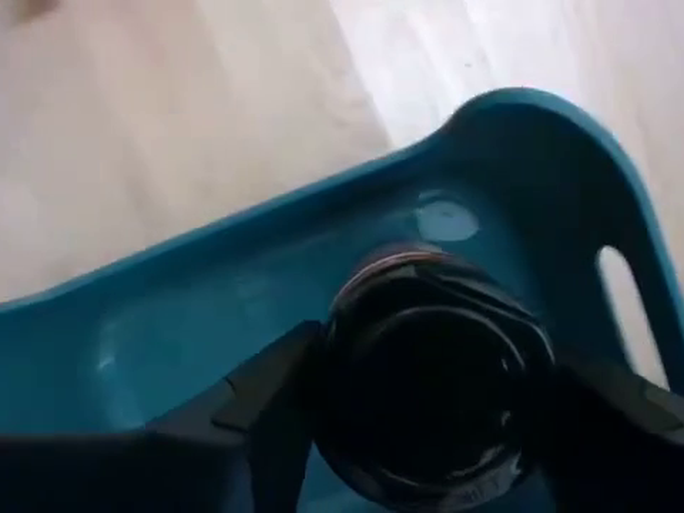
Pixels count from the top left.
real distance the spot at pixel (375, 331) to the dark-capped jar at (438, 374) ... 0.5 inches
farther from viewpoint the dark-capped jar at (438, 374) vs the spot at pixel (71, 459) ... The dark-capped jar at (438, 374)
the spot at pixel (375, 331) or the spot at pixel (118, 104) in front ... The spot at pixel (375, 331)
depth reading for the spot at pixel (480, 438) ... 3.2 inches
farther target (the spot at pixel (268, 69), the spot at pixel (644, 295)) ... The spot at pixel (268, 69)
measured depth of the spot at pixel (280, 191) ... 7.4 inches
